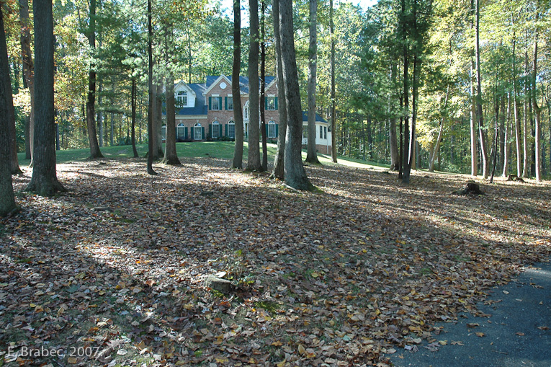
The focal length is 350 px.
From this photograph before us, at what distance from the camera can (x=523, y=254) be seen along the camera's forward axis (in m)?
7.74

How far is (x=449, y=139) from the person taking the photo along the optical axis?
147 feet

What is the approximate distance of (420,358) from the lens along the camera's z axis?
3906 millimetres

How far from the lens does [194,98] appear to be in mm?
38250

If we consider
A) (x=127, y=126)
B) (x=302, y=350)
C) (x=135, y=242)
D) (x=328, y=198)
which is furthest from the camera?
(x=127, y=126)

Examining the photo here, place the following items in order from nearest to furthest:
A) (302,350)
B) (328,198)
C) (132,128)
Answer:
(302,350)
(328,198)
(132,128)

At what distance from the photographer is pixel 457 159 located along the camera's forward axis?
49375 mm

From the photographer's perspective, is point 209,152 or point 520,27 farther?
point 209,152

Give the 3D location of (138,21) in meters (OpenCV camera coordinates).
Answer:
(-5.04, -5.94, 12.82)

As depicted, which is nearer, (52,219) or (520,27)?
(52,219)

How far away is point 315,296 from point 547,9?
63.0 ft

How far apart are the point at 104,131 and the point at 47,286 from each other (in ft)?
160

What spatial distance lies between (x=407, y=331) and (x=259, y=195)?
257 inches

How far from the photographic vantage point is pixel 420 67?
51.1 ft

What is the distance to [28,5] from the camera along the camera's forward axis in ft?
49.1

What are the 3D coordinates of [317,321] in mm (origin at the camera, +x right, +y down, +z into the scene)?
(549, 1810, 4582)

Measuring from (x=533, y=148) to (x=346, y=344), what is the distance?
39709 millimetres

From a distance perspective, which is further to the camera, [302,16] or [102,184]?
[302,16]

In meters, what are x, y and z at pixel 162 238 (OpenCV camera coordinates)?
(-2.19, 1.06, 6.73)

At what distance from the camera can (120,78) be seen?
2191 centimetres

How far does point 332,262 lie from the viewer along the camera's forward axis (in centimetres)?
643

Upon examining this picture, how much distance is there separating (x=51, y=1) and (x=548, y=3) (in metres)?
19.7

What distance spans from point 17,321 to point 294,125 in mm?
8922
